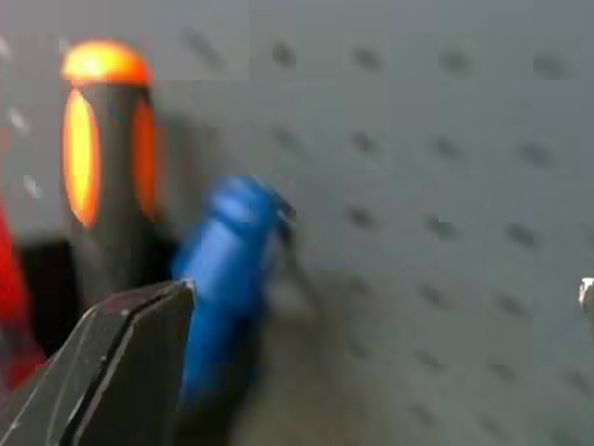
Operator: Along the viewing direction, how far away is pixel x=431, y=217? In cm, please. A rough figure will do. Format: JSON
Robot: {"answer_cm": 19}
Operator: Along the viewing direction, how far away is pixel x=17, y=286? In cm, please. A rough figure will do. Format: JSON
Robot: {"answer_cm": 17}
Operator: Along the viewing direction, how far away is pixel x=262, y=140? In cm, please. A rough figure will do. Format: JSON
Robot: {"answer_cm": 20}
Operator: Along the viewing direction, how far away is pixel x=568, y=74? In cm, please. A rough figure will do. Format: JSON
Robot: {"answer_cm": 16}
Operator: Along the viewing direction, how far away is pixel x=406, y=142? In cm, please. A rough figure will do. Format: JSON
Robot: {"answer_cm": 19}
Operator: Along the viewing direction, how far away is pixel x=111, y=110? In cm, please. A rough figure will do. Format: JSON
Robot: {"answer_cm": 17}
